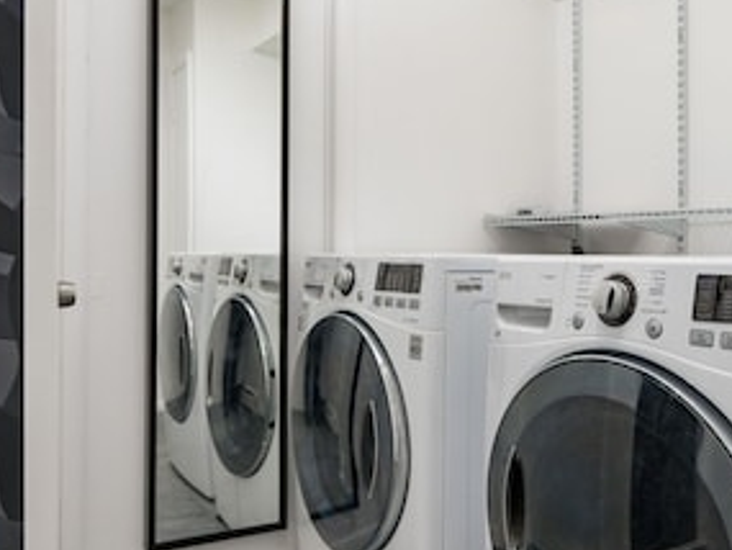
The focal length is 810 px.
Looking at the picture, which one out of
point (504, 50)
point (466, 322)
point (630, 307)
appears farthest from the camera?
point (504, 50)

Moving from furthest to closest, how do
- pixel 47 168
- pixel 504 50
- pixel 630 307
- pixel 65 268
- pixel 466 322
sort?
pixel 504 50 > pixel 65 268 > pixel 466 322 > pixel 630 307 > pixel 47 168

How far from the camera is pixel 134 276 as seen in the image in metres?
2.46

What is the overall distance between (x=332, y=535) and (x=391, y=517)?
0.34m

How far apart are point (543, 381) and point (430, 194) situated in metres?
1.43

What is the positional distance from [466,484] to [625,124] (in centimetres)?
140

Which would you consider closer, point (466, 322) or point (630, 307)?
point (630, 307)

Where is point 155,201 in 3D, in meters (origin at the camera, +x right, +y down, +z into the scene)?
(-0.59, -0.21, 2.45)

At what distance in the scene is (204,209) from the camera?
2507mm

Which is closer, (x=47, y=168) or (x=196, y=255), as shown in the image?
(x=47, y=168)

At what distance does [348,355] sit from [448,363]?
0.39 metres

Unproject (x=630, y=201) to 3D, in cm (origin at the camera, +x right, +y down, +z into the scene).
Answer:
(88, -24, 259)

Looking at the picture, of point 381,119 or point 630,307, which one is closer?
point 630,307

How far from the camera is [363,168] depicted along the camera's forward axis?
2.66m

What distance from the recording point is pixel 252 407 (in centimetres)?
256

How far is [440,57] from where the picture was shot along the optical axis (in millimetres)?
2775

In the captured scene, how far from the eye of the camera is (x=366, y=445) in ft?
6.74

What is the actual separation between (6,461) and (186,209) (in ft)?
6.04

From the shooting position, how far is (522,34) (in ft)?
9.51

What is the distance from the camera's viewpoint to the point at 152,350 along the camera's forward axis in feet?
8.12

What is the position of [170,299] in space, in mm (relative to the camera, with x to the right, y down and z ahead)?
(-554, 68, 2478)

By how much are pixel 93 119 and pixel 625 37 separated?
1.67 meters

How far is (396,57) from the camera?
8.89ft
